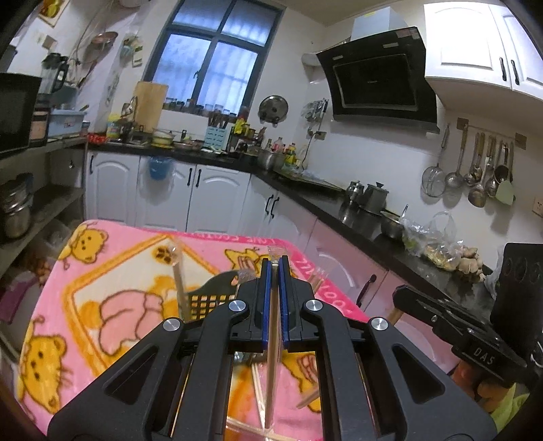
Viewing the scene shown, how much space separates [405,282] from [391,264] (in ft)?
0.221

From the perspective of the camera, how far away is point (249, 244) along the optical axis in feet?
2.426

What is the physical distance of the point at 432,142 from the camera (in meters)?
0.834

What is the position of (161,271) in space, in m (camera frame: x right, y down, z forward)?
(-0.272, 0.136, 0.454)

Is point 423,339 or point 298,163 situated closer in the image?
point 423,339

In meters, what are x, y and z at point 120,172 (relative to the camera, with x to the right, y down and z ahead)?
(-1.015, -0.296, 1.121)

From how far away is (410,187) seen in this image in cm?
96.8

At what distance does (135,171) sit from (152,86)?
88.6 cm

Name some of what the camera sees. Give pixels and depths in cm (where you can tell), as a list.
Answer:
- clear wrapper [272, 373]
- black perforated utensil holder [207, 300]: 29.1 cm
- black countertop [339, 207]

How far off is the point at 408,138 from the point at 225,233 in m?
1.470

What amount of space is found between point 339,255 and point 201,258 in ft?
1.529

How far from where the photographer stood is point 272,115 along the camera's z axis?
6.244 ft

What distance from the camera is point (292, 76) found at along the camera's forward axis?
183.9 cm

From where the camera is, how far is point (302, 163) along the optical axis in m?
1.832

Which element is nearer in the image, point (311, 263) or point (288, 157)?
point (311, 263)

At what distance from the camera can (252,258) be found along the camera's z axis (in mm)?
650

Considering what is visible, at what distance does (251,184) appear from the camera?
1499 millimetres

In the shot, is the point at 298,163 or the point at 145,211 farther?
the point at 298,163
